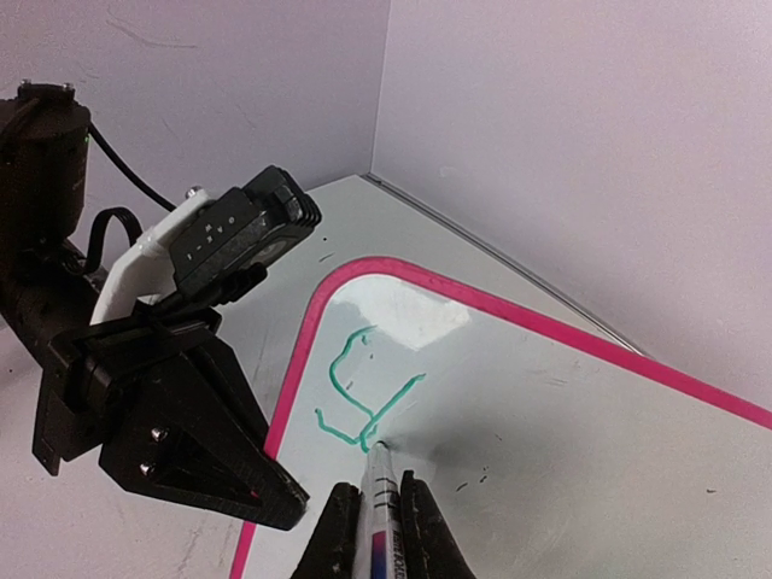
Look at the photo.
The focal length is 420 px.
Estimate the distance from the fingertips to the marker at (379, 489). The marker at (379, 489) is 1.0 cm away.
